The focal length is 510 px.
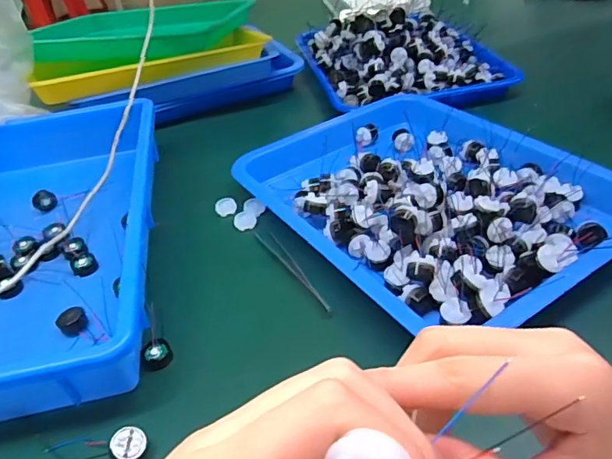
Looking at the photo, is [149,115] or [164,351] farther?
[149,115]

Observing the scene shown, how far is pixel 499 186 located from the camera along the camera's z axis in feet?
1.58

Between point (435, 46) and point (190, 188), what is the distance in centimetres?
37.7

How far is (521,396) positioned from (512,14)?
1.19m

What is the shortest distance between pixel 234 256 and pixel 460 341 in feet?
0.99

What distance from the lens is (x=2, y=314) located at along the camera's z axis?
42.5cm

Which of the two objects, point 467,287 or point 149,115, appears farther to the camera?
point 149,115

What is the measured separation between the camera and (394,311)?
34.8 centimetres

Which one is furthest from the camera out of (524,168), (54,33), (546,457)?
(54,33)

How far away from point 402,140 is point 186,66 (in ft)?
1.11

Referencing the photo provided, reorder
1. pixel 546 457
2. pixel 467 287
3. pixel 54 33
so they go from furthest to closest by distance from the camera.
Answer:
pixel 54 33, pixel 467 287, pixel 546 457

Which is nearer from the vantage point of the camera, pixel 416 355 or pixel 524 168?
pixel 416 355

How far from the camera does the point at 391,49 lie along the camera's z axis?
2.194ft

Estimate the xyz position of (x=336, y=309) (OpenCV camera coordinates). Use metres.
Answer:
(0.023, 0.061, 0.385)

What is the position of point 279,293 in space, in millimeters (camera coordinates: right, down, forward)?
(-22, 52, 413)

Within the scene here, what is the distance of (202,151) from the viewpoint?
667 millimetres

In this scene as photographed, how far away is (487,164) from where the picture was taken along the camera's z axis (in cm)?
49.7

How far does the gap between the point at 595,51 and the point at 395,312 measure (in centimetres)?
88.9

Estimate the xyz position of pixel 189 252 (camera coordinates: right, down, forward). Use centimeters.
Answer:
(-10.7, 2.1, 46.4)

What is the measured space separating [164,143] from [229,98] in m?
0.12

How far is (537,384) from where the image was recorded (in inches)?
6.19

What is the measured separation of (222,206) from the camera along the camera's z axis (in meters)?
0.51

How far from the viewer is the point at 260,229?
48.6cm
